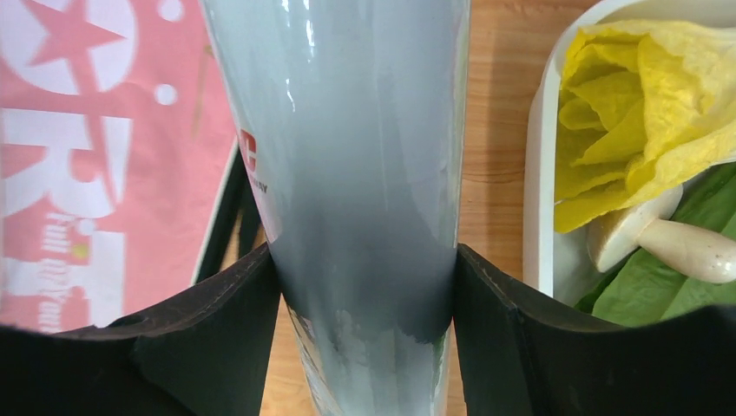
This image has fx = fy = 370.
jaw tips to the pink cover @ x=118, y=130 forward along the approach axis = 141 millimetres.
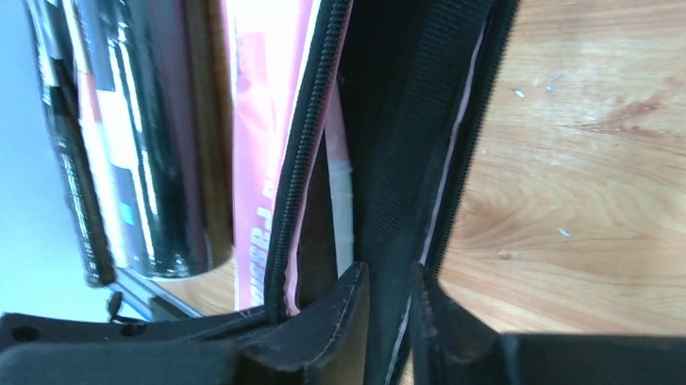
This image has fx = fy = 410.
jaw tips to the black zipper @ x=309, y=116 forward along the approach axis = 20 millimetres.
